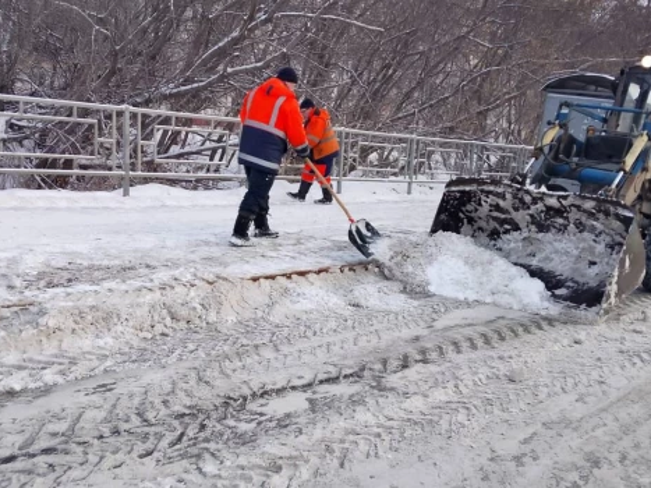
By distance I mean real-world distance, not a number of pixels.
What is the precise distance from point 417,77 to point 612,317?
13.9m

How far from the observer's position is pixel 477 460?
2.63 metres

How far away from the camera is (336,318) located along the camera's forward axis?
4414 millimetres

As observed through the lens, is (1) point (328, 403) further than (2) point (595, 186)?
No

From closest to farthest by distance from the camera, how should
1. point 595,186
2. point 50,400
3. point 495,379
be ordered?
point 50,400 < point 495,379 < point 595,186

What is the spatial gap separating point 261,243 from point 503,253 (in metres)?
2.28

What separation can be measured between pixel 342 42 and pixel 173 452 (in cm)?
1392

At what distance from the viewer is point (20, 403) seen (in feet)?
9.42

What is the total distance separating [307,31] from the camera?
13.2 metres

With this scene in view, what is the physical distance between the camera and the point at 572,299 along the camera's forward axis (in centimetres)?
486

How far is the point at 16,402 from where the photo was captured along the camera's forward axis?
9.45 ft

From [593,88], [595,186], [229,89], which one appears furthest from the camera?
[229,89]

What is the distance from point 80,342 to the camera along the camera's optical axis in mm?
3578

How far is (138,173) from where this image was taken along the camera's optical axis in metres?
8.50

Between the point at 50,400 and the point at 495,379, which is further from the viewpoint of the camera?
the point at 495,379

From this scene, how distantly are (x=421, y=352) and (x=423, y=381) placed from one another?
45 centimetres

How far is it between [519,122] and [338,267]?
1791 cm

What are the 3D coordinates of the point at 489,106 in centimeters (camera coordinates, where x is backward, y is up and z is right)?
(-1940, 422, 505)

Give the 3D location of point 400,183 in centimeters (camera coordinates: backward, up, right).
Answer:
(-1285, 123, 153)

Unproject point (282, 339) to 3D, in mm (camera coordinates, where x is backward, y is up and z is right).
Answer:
(-3910, -591, -267)

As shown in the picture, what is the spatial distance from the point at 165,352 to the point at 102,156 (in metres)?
5.67

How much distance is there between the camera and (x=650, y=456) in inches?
108

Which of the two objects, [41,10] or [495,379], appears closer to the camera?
[495,379]
